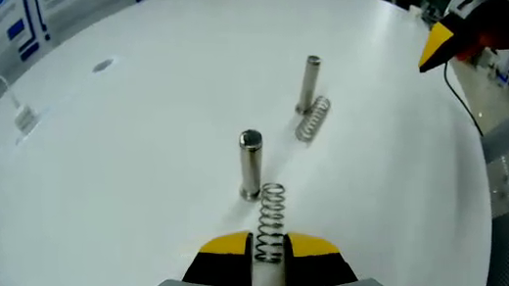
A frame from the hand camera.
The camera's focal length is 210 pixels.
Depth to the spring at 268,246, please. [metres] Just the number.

0.116

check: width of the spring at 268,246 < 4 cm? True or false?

True.

